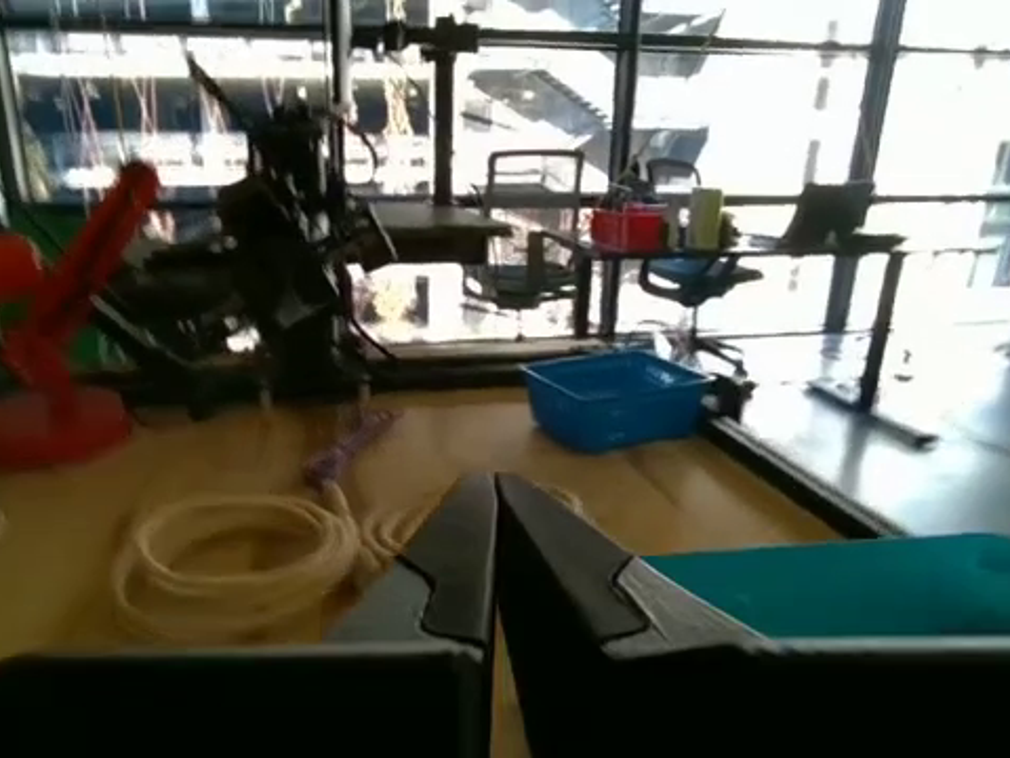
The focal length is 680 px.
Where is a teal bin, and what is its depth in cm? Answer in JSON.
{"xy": [977, 586], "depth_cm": 33.5}
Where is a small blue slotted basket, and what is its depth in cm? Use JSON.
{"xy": [617, 399], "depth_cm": 60.3}
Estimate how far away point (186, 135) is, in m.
3.279
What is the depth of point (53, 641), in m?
0.369
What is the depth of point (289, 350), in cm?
73.8
